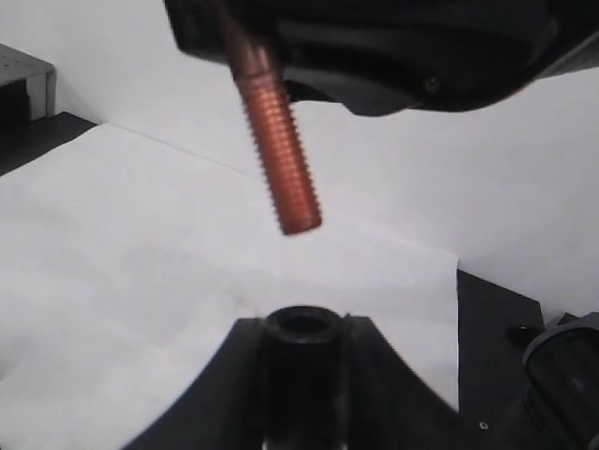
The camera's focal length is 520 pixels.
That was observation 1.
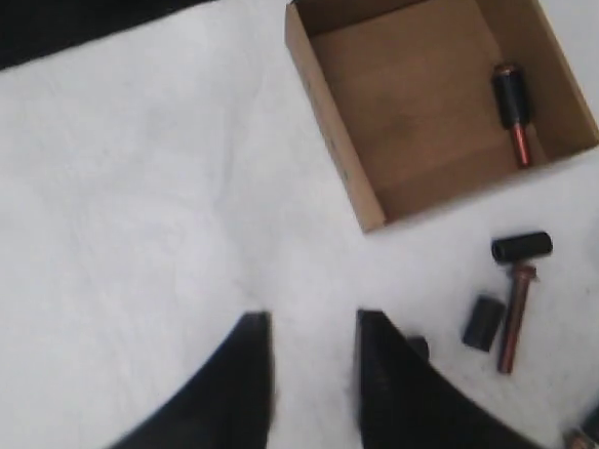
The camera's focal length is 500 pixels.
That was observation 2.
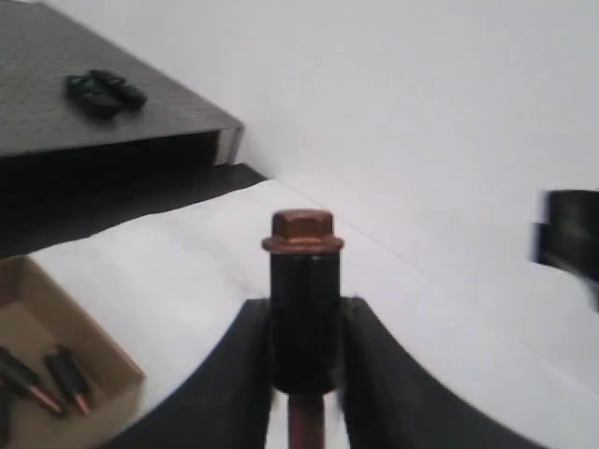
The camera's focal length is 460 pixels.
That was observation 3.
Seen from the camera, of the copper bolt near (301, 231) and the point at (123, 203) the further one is the point at (123, 203).
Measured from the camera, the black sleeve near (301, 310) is 0.102 meters away.
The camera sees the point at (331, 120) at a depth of 0.580 meters.
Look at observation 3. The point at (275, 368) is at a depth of 0.105 meters.
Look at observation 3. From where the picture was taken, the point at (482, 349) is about 0.428 meters away.
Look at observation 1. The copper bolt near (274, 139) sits 0.103 meters from the camera.
